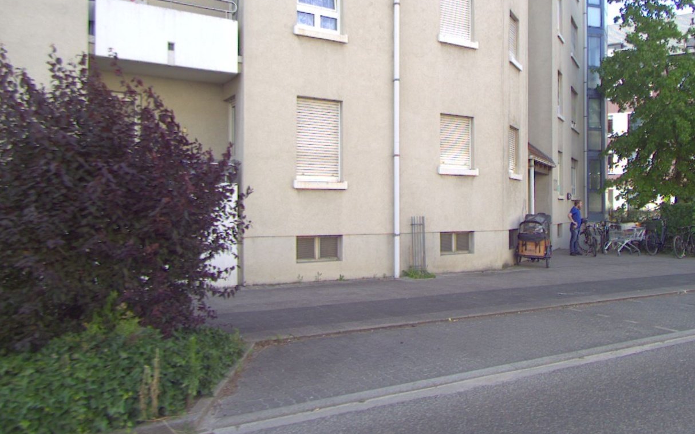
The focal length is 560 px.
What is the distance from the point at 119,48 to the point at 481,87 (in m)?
7.67

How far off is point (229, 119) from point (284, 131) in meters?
1.35

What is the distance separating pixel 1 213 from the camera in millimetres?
4146

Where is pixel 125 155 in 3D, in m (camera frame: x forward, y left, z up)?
(4.80, 1.86, 0.50)

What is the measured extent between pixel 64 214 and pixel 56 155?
45 cm

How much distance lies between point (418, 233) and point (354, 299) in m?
3.82

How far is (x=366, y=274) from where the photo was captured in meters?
11.3

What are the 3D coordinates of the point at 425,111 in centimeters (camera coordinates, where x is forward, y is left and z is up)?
(1203, -168, 219)

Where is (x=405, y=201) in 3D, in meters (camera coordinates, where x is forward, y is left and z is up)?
(11.78, -1.21, 0.31)

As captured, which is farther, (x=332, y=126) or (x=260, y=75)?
(x=332, y=126)

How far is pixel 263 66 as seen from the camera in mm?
10191

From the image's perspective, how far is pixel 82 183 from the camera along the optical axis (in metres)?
4.51

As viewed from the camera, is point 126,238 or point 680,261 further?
point 680,261

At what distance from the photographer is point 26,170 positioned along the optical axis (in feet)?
14.5

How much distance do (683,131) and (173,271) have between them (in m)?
19.3

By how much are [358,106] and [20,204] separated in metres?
7.53

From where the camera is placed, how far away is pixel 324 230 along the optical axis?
1104cm

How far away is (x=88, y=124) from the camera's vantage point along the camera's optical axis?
4437 millimetres

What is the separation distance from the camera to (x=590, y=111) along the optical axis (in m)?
25.6

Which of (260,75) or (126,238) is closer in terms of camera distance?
(126,238)

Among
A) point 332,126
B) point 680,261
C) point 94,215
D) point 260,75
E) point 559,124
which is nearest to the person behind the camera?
point 94,215

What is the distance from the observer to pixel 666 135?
2062 cm

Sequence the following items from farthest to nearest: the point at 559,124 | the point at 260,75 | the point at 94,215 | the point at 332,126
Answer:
1. the point at 559,124
2. the point at 332,126
3. the point at 260,75
4. the point at 94,215
